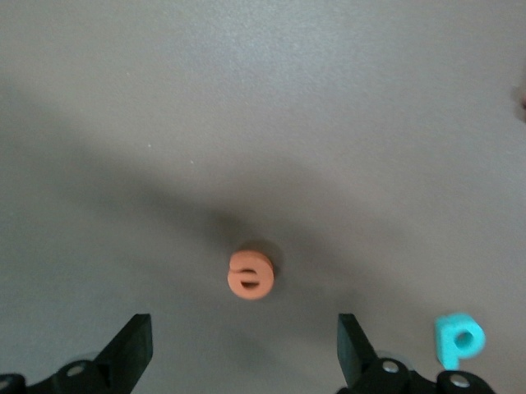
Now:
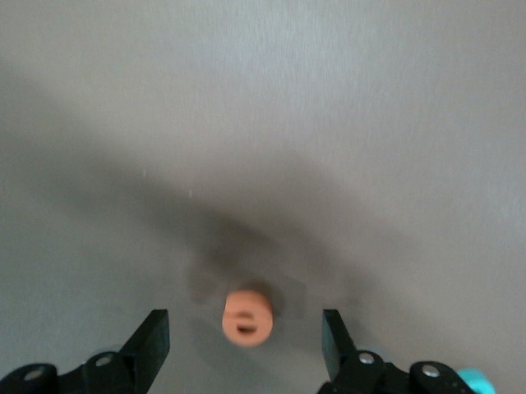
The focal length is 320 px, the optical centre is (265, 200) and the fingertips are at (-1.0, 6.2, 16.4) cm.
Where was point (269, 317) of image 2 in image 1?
[270, 273]
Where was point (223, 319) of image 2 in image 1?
[228, 275]
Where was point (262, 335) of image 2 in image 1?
[264, 289]
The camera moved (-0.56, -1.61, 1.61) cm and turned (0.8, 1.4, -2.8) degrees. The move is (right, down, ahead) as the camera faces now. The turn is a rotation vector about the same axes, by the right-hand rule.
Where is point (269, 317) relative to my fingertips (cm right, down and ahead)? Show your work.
Match in image 1: (270, 273)
Lens distortion: small
Without the rotation = (270, 273) rotated by (-0.8, -1.4, 2.8) degrees = (258, 278)
Parallax in y = 278 − 317 = -39 px
Pixels from centre = 278 − 200 = 78 px
Depth = (focal length × move down − pixels from centre × move ahead) ÷ parallax = (320 × (-1.61) − 78 × 1.61) ÷ (-39) = (-515.2 − 125.58) ÷ (-39) = -640.78 ÷ (-39) = 16.4 cm
Right of the camera = (x − centre x) × depth ÷ focal length = (269 − 265) × 16.4 ÷ 320 = 0.2 cm
Down from the camera = (y − centre y) × depth ÷ focal length = (317 − 200) × 16.4 ÷ 320 = 6.0 cm
From the fingertips = (right, down, depth) − fingertips = (0.2, 6.0, 16.4) − (-1.0, 6.2, 16.4) = (1.2, -0.2, 0.0) cm
Between the fingers? yes
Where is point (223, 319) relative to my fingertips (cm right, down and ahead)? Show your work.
Match in image 1: (228, 275)
Lens distortion: small
Without the rotation = (228, 275) rotated by (-0.8, -1.4, 2.8) degrees = (216, 278)
Parallax in y = 278 − 319 = -41 px
Pixels from centre = 278 − 200 = 78 px
Depth = (focal length × move down − pixels from centre × move ahead) ÷ parallax = (320 × (-1.61) − 78 × 1.61) ÷ (-41) = (-515.2 − 125.58) ÷ (-41) = -640.78 ÷ (-41) = 15.6 cm
Right of the camera = (x − centre x) × depth ÷ focal length = (223 − 265) × 15.6 ÷ 320 = -2.0 cm
Down from the camera = (y − centre y) × depth ÷ focal length = (319 − 200) × 15.6 ÷ 320 = 5.8 cm
From the fingertips = (right, down, depth) − fingertips = (-2.0, 5.8, 15.6) − (-1.0, 6.2, 16.4) = (-1.0, -0.4, -0.8) cm
Between the fingers? yes
